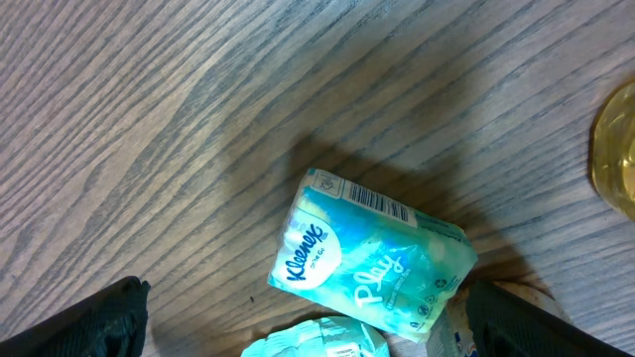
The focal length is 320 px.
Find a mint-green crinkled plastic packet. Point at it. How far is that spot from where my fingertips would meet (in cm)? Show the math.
Where the fingertips would meet: at (314, 295), depth ≈ 9.5 cm
Mint-green crinkled plastic packet: at (373, 259), depth ≈ 12.7 cm
Ahead = object depth − fingertip depth = 12.7 − 9.5 = 3.2 cm
Right of the fingertips ≈ 2.3 cm
Down from the fingertips ≈ -0.2 cm
Distance = √(ahead² + right² + down²) = √(3.2² + 2.3² + (-0.2)²) = 3.9 cm
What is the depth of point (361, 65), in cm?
12.7
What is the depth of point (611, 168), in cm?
11.7
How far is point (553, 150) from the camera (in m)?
0.127
